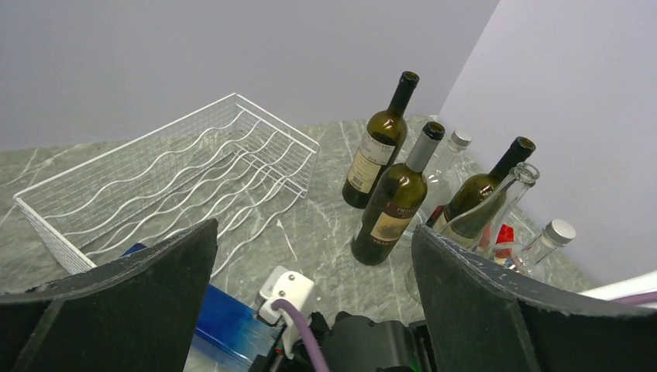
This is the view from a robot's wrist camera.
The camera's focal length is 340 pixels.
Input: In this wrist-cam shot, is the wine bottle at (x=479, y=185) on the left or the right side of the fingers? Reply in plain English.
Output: The answer is right.
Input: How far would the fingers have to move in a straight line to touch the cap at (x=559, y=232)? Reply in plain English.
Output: Around 0.422 m to the cap at (x=559, y=232).
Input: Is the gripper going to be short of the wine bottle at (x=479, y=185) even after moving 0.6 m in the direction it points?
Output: No.
